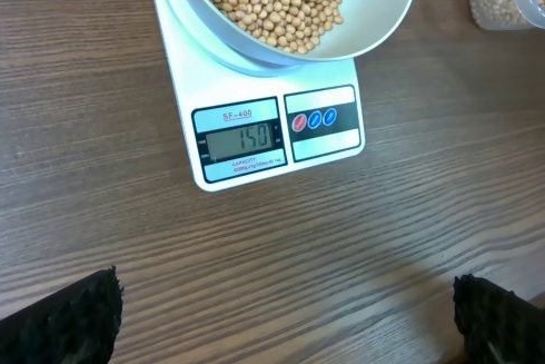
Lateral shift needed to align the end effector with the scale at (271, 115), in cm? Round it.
Left by 2 centimetres.
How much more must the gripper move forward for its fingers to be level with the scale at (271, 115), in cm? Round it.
20 centimetres.
